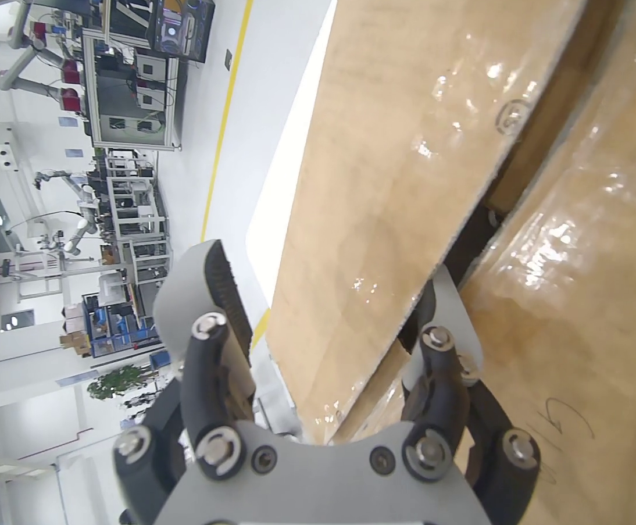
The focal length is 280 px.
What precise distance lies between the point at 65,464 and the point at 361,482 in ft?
26.675

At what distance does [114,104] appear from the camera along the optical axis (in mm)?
2855

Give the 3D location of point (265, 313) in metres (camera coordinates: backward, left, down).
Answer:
(-2.092, 0.389, 0.379)

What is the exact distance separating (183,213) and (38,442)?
568.2 cm

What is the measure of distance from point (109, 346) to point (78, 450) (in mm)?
2448

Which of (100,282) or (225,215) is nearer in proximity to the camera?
(225,215)

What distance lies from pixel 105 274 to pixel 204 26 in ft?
14.321

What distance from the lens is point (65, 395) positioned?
17.150 feet

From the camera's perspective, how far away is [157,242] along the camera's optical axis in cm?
472.7

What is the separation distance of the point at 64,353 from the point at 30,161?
3.262 metres

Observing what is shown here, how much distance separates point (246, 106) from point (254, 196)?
0.600 metres

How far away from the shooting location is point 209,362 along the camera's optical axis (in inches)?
3.10

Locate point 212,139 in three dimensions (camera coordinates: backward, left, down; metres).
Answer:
(-2.455, 0.935, -1.092)

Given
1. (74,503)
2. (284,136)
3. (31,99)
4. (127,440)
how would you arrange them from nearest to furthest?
(127,440) → (284,136) → (31,99) → (74,503)

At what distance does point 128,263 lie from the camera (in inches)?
182.55

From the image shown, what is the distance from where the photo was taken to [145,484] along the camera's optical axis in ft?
0.202

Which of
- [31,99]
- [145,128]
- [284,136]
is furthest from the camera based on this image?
[31,99]

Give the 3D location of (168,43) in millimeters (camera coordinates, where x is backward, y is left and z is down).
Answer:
(-2200, 1232, -1798)

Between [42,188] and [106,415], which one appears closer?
[42,188]

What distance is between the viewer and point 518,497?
58 millimetres

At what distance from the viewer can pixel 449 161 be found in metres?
0.104

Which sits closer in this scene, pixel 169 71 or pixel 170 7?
pixel 170 7

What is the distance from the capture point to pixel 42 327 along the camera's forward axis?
4571 mm
